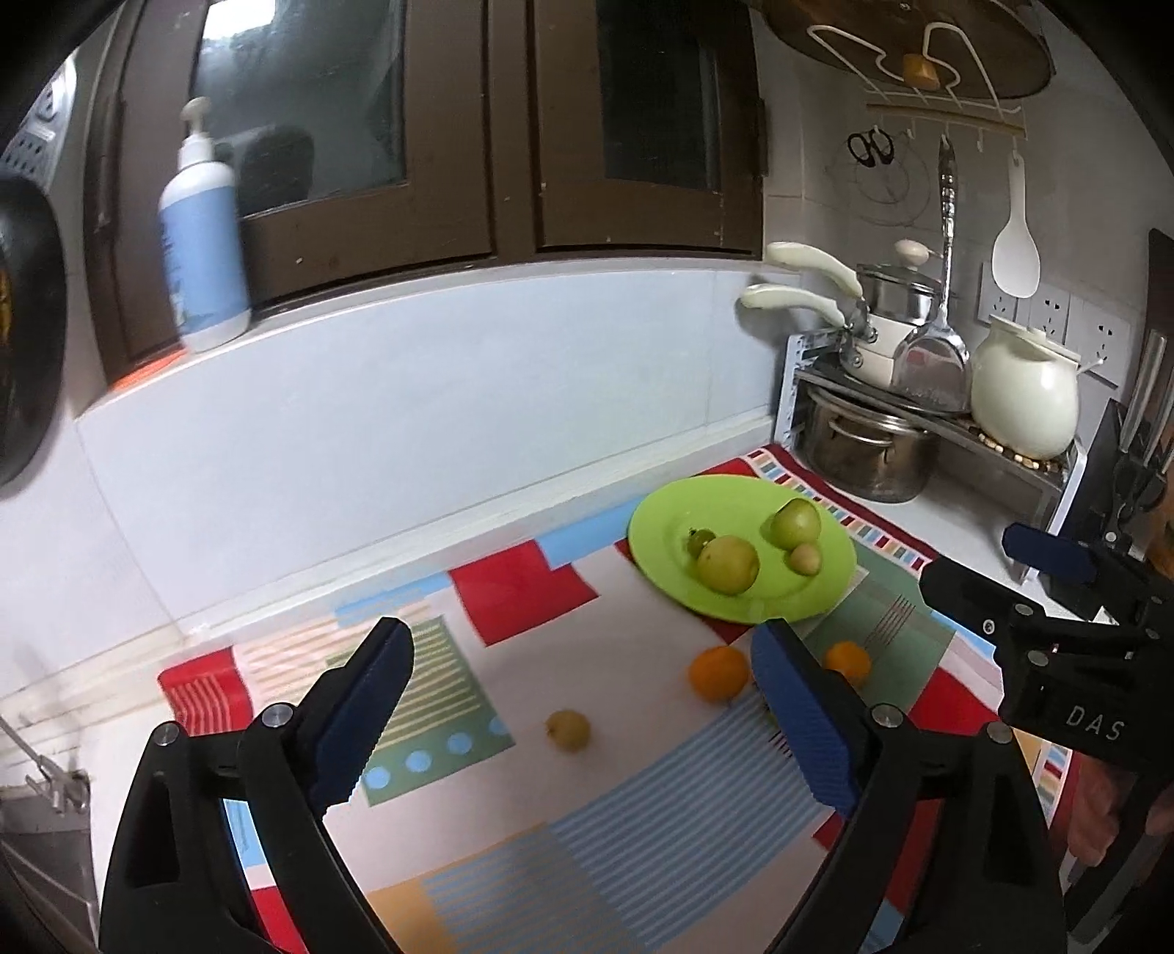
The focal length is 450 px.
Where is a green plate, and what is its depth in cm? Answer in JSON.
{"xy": [719, 501], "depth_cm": 47.1}
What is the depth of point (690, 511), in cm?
45.7
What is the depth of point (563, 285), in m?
0.339
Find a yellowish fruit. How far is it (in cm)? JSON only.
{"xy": [727, 564], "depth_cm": 34.0}
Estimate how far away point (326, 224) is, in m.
0.267
